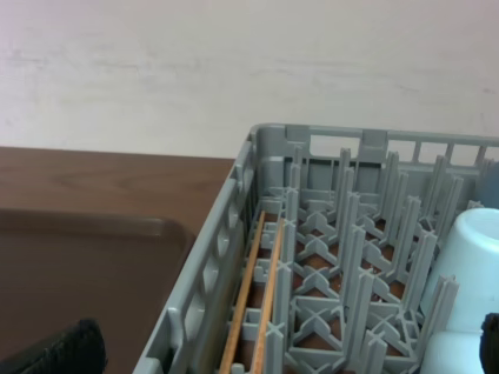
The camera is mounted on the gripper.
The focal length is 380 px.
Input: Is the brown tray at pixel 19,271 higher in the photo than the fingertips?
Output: yes
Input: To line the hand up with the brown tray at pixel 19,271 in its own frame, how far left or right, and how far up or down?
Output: left: 25.6 cm, then down: 13.3 cm
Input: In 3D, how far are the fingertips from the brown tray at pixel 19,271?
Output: 37.1 cm
